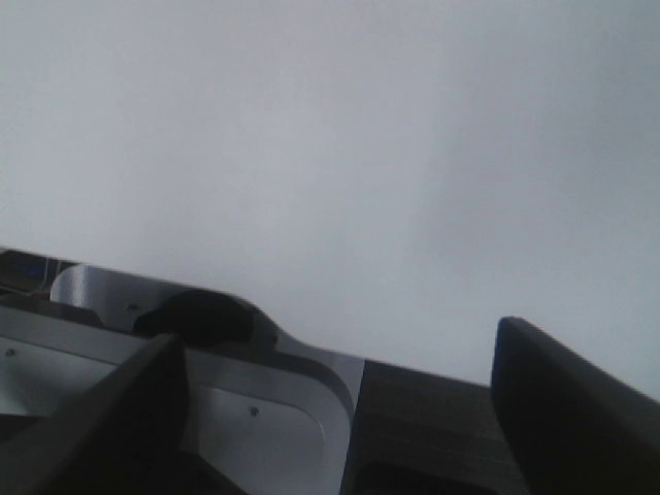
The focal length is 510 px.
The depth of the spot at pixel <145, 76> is 31.7 cm.
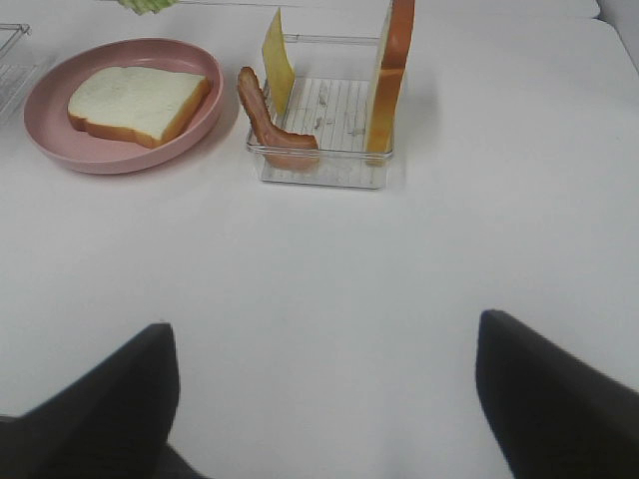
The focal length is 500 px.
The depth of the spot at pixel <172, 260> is 42.1 cm.
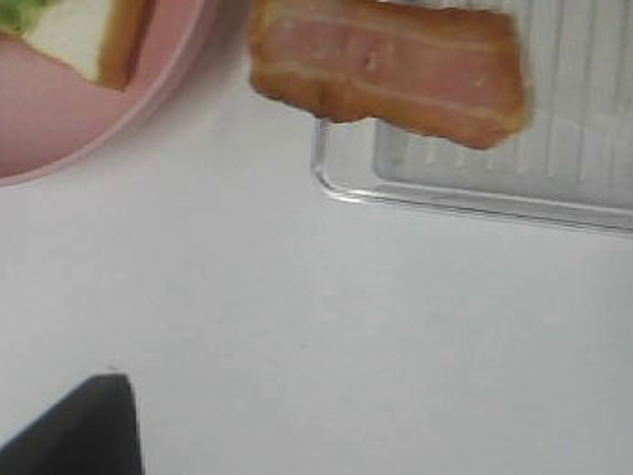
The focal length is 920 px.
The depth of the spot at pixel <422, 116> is 31.0 cm.
